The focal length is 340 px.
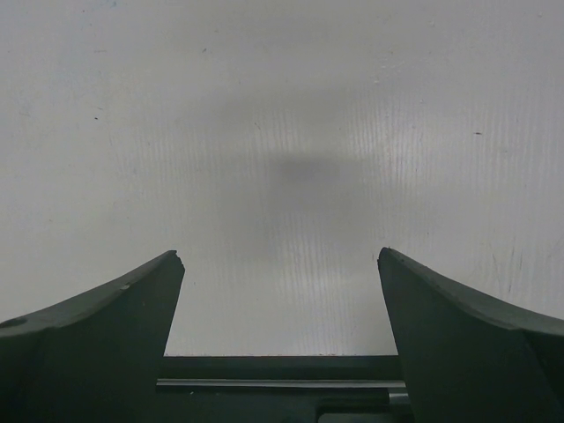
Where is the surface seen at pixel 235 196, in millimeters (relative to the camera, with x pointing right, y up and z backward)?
(-38, 16, -279)

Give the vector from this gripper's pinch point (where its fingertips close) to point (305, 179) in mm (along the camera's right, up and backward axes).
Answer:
(19, 46, -120)

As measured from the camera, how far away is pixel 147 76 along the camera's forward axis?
10.50 inches

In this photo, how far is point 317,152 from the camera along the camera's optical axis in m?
0.27

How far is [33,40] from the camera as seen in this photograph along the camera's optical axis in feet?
0.89

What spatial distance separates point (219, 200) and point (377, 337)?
176 mm

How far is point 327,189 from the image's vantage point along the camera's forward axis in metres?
0.27

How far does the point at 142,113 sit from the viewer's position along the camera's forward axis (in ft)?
0.90

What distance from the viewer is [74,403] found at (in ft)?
0.24

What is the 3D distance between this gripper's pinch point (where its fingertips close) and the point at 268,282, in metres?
0.15

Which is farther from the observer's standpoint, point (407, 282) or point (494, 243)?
point (494, 243)

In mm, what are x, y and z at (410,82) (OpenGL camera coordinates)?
(92, 97, -247)

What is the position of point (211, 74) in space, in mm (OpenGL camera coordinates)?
(-54, 108, -261)

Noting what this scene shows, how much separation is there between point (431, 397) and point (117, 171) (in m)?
0.28

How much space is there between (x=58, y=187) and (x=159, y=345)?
239 millimetres

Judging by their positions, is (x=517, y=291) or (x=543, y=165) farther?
(x=517, y=291)

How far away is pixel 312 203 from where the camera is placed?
273 millimetres

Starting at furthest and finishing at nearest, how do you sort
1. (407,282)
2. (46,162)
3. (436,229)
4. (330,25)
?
(46,162), (436,229), (330,25), (407,282)

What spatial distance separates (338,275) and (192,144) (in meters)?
0.16

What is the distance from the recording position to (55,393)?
6.7cm

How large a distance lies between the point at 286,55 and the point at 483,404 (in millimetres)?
242

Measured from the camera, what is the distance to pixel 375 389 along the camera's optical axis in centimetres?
30.2

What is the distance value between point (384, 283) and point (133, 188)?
22.8cm

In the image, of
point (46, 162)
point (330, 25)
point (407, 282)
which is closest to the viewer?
point (407, 282)

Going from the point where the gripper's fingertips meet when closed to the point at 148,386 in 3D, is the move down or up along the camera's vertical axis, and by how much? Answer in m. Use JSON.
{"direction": "down", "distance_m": 0.038}

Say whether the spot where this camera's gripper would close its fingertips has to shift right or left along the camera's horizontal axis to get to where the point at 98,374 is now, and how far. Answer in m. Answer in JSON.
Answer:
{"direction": "left", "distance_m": 0.043}

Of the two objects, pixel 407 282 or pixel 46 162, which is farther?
pixel 46 162
